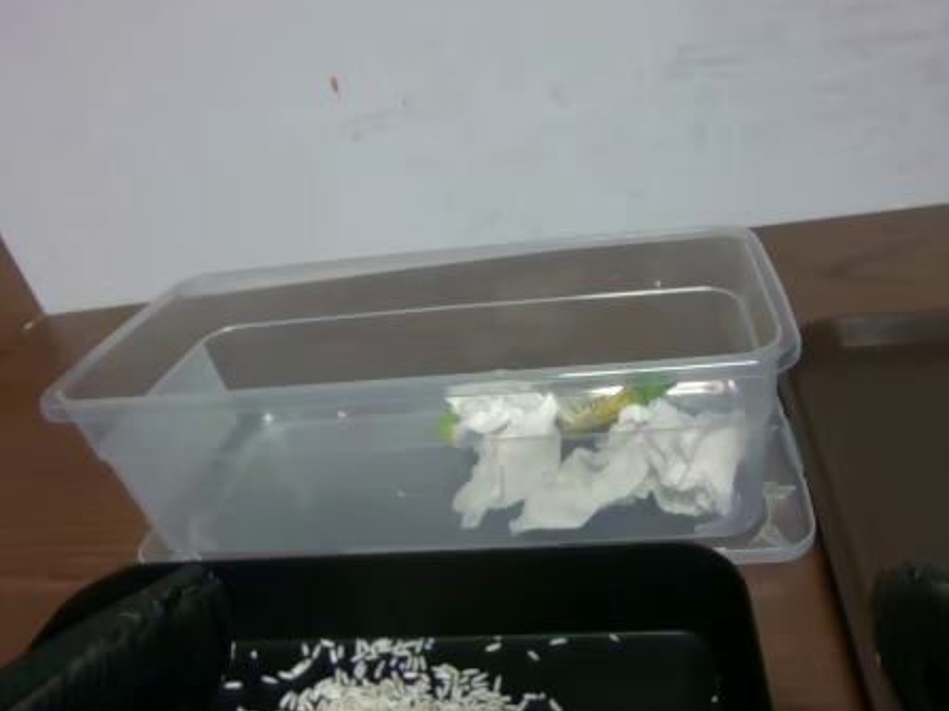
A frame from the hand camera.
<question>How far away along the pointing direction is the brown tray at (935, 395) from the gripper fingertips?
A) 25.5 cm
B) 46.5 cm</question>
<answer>A) 25.5 cm</answer>
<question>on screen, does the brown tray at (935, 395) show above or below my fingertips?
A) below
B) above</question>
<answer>B) above</answer>
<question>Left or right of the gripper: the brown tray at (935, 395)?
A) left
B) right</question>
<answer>B) right</answer>
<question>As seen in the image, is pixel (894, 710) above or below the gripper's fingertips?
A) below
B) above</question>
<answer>A) below</answer>
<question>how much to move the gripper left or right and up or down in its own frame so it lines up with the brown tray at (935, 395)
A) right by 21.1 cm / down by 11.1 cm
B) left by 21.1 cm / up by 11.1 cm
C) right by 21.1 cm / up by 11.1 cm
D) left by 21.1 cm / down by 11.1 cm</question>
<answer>A) right by 21.1 cm / down by 11.1 cm</answer>
